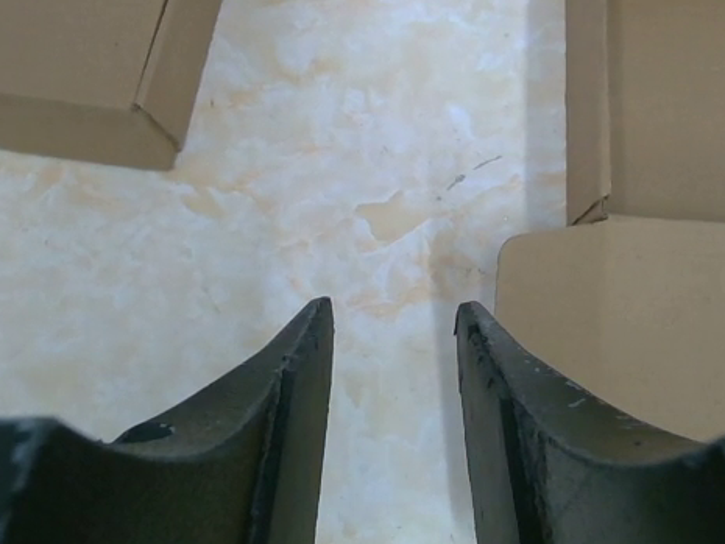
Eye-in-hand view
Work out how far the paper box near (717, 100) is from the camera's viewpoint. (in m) 0.362 metres
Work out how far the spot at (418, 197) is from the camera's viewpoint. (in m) 0.362 metres
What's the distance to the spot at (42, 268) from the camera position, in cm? 36.9 centimetres
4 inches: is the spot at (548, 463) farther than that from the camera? no
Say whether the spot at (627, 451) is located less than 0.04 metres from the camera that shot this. no
